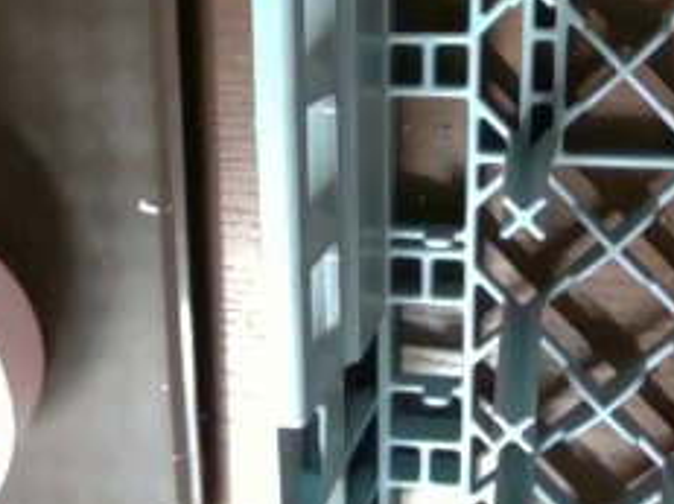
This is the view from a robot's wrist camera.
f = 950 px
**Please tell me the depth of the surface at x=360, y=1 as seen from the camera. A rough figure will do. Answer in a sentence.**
The depth of the surface at x=360, y=1 is 0.26m.

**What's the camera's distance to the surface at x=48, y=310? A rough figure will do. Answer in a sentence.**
From the viewpoint of this photo, the surface at x=48, y=310 is 0.35m away.

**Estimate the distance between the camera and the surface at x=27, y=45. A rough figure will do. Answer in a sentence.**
The camera is separated from the surface at x=27, y=45 by 0.32m.

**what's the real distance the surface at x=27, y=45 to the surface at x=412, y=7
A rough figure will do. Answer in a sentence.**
The surface at x=412, y=7 lies at a distance from the surface at x=27, y=45 of about 0.13m.

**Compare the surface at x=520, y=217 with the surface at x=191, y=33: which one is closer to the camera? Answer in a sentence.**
Of the surface at x=520, y=217 and the surface at x=191, y=33, the one in front from the camera's view is the surface at x=520, y=217.

